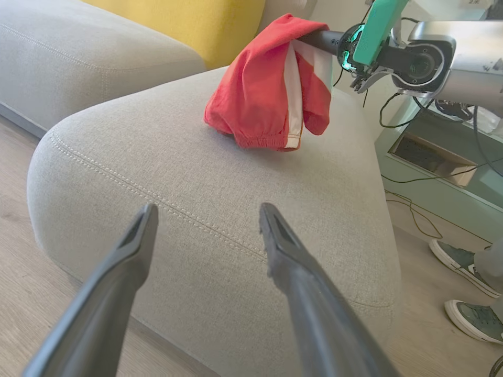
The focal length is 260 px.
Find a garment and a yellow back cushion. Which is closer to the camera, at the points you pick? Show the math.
Garment: pixel (271, 97), depth ≈ 31.4 cm
Yellow back cushion: pixel (213, 25), depth ≈ 94.7 cm
Depths: 31.4 < 94.7
Closer: garment
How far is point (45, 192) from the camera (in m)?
0.355
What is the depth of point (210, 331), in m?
0.316
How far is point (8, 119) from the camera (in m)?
0.830
